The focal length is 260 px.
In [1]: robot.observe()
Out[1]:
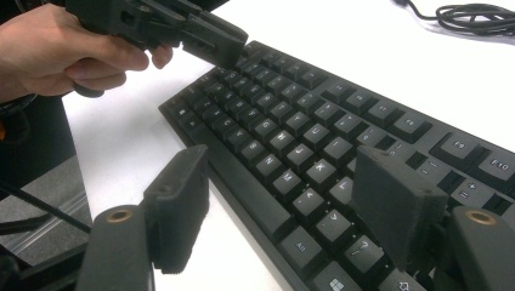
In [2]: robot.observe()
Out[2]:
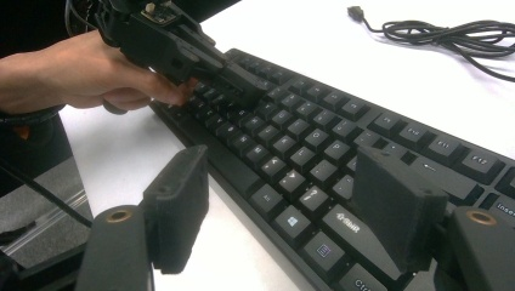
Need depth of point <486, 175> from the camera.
14.1 cm
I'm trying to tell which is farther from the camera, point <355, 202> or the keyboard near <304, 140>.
The keyboard near <304, 140>
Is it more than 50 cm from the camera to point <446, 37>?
No
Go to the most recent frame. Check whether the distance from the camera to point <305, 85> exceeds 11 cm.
Yes
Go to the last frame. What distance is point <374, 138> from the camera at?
17.7 cm
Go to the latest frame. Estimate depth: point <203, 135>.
23.3 cm
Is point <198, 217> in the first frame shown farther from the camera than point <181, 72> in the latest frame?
No
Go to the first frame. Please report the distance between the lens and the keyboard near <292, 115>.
19.9 cm
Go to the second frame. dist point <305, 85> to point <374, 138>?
8.6 cm
